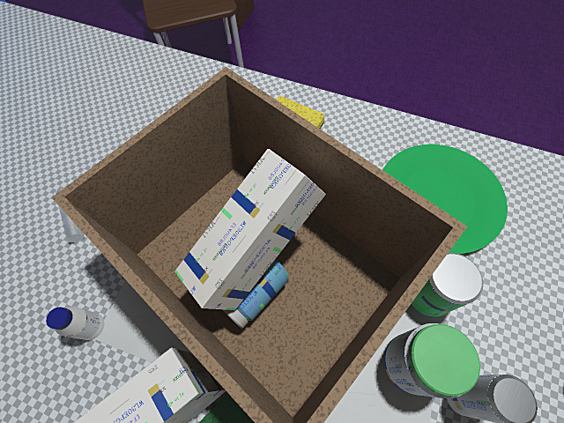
**Question:** Give me the range from the camera to the jar at <433, 361>.
**Answer:** The jar at <433, 361> sits about 403 millimetres away.

**Question:** Which is closer: the plate at <455, 189>, the bottle at <75, 322>?
**Answer:** Pretty sure it's the bottle.

**Question:** What's the z-distance of the can at <449, 286> from the camera?
**Answer:** Close to 466 millimetres.

**Question:** how far away is the point at <307, 197> from the camera in this shot
**Answer:** That's 451 millimetres.

